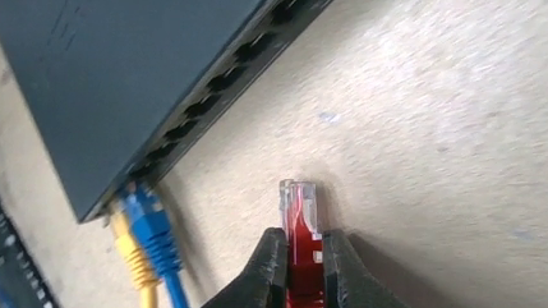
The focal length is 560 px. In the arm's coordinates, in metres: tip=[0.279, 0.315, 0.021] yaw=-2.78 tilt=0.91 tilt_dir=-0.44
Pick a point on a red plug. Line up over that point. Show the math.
Red plug: at (303, 210)
Going straight down, the gripper lands at: (333, 267)
Offset right in the picture ~ -0.003 m
Offset up in the picture ~ 0.018 m
Picture right, in the arm's axes = (cos(yaw), sin(yaw)) = (cos(-2.78), sin(-2.78)) = (-0.935, -0.354)
Picture up, in the arm's axes = (-sin(yaw), cos(yaw)) = (0.354, -0.935)
Move = offset right * picture right + offset up * picture up = -0.003 * (-0.935, -0.354) + 0.018 * (0.354, -0.935) = (0.009, -0.016) m
New position = tip + move = (0.279, 0.315) + (0.009, -0.016) = (0.288, 0.299) m
Length of the move = sqrt(0.009**2 + (-0.016)**2) = 0.018 m
Already lined up (within 0.02 m)? 0.018 < 0.02, so yes
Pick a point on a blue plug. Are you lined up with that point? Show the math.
Blue plug: at (153, 231)
Going straight down, the gripper lands at: (333, 267)
Offset right in the picture ~ -0.070 m
Offset up in the picture ~ 0.000 m
Picture right, in the arm's axes = (cos(yaw), sin(yaw)) = (cos(-2.78), sin(-2.78)) = (-0.935, -0.354)
Picture up, in the arm's axes = (-sin(yaw), cos(yaw)) = (0.354, -0.935)
Move = offset right * picture right + offset up * picture up = -0.070 * (-0.935, -0.354) + 0.000 * (0.354, -0.935) = (0.065, 0.025) m
New position = tip + move = (0.279, 0.315) + (0.065, 0.025) = (0.344, 0.340) m
Length of the move = sqrt(0.065**2 + 0.025**2) = 0.070 m
Lined up (within 0.02 m)? 0.070 >= 0.02, so no
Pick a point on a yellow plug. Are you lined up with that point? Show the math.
Yellow plug: at (133, 258)
Going straight down, the gripper lands at: (333, 267)
Offset right in the picture ~ -0.083 m
Offset up in the picture ~ -0.014 m
Picture right, in the arm's axes = (cos(yaw), sin(yaw)) = (cos(-2.78), sin(-2.78)) = (-0.935, -0.354)
Picture up, in the arm's axes = (-sin(yaw), cos(yaw)) = (0.354, -0.935)
Move = offset right * picture right + offset up * picture up = -0.083 * (-0.935, -0.354) + (-0.014) * (0.354, -0.935) = (0.073, 0.042) m
New position = tip + move = (0.279, 0.315) + (0.073, 0.042) = (0.352, 0.357) m
Length of the move = sqrt(0.073**2 + 0.042**2) = 0.084 m
Lined up (within 0.02 m)? 0.084 >= 0.02, so no
